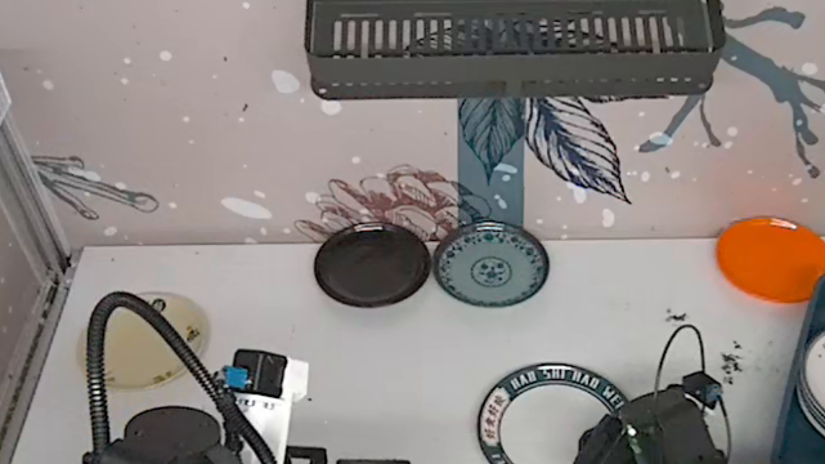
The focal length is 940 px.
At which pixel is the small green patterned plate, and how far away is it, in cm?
(483, 261), 121.1 cm
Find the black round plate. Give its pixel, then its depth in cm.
(368, 266), 130.2 cm
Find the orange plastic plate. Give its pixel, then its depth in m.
(781, 261), 1.205 m
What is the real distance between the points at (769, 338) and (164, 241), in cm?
78.8
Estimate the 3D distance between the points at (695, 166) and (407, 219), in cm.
37.8
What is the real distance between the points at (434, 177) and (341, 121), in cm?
14.0
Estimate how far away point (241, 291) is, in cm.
118.3
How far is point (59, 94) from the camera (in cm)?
108.6
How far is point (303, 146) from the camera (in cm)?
115.3
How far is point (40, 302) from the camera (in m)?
1.242
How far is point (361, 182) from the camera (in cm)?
119.2
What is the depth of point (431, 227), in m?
1.250
